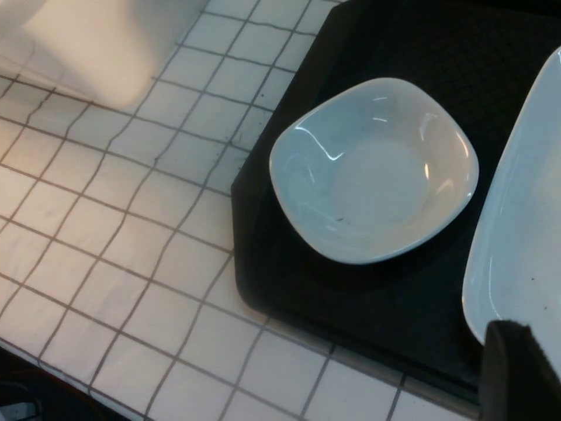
What's the dish @ (373, 165)'s width? Reply in plain English.
Answer:
It measures about 13.0 centimeters.
The dish @ (373, 165) — depth? Reply in plain English.
Answer:
I'd estimate 38.3 centimeters.
